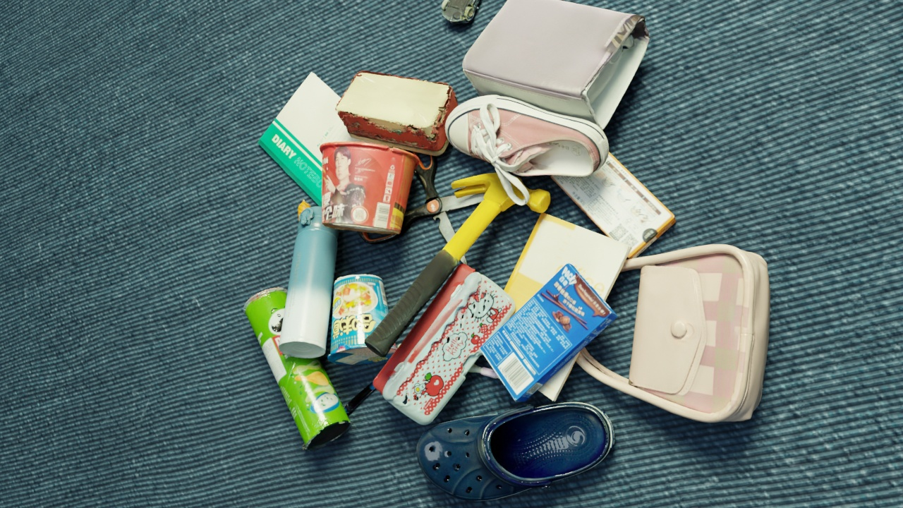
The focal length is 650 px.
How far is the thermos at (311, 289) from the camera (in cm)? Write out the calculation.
Edges: (320, 206), (299, 357)
Actual size across the line of sight ≈ 21.7 cm
Size in pixels = √((320 - 299)² + (357 - 206)²) = 152 px
Depth = focal length × actual size / size in pixels = 650 × 21.7 / 152 = 92.8 cm
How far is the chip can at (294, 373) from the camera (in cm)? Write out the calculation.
Edges: (265, 289), (331, 441)
Actual size across the line of sight ≈ 23.8 cm
Size in pixels = √((331 - 265)² + (441 - 289)²) = 166 px
Depth = focal length × actual size / size in pixels = 650 × 23.8 / 166 = 93.2 cm
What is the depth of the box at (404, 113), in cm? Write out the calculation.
Edges: (336, 107), (446, 133)
Actual size across the line of sight ≈ 16.2 cm
Size in pixels = √((446 - 336)² + (133 - 107)²) = 113 px
Depth = focal length × actual size / size in pixels = 650 × 16.2 / 113 = 93.2 cm
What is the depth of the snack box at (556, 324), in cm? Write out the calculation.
Edges: (500, 379), (594, 290)
Actual size across the line of sight ≈ 15.6 cm
Size in pixels = √((594 - 500)² + (379 - 290)²) = 129 px
Depth = focal length × actual size / size in pixels = 650 × 15.6 / 129 = 78.6 cm
